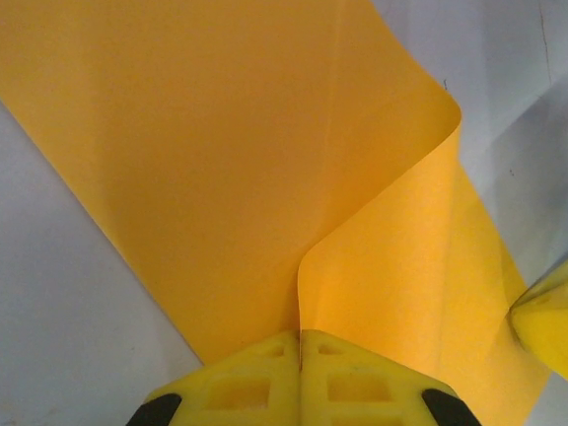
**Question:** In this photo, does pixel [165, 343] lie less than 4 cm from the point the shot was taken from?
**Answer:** no

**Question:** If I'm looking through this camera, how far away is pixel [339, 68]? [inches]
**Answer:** About 4.3 in.

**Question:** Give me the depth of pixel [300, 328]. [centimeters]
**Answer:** Close to 9.8 cm.

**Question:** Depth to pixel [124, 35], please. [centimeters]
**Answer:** Approximately 8.6 cm.

